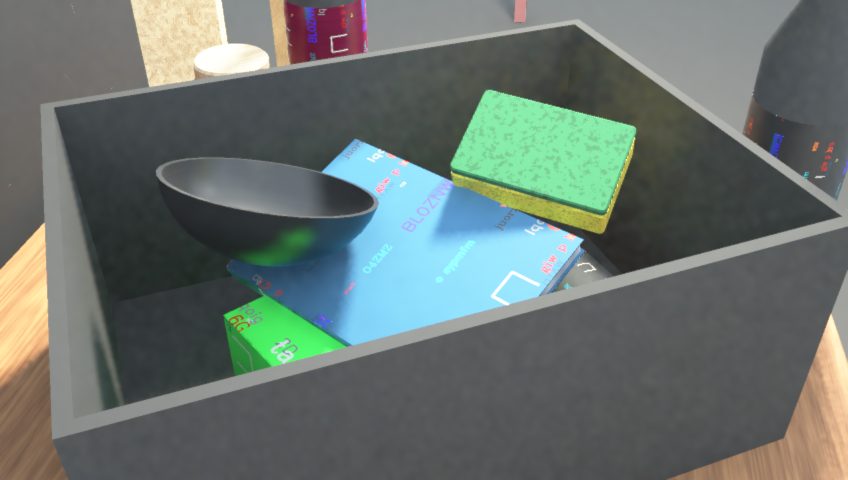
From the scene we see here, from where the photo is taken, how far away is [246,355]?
516 mm

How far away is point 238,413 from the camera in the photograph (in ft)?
1.14

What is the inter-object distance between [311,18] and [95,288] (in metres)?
0.33

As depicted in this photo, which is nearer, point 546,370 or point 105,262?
point 546,370

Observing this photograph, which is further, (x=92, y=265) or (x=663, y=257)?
(x=663, y=257)

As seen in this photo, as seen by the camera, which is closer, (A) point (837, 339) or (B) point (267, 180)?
(B) point (267, 180)

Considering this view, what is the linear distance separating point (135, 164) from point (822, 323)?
0.45m

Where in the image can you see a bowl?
(264, 195)

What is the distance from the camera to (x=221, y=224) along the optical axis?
453mm

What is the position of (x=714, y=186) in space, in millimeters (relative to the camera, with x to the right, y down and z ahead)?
(186, -34, 534)

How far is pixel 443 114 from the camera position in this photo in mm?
655

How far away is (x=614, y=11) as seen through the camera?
12.098ft

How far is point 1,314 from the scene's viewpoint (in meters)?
0.64

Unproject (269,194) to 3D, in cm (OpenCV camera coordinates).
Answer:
(-10.5, -3.1, 56.7)

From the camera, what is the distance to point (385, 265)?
0.52 meters

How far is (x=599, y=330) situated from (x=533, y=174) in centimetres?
14.6

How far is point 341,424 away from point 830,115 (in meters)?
0.39

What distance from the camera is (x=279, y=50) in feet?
7.06
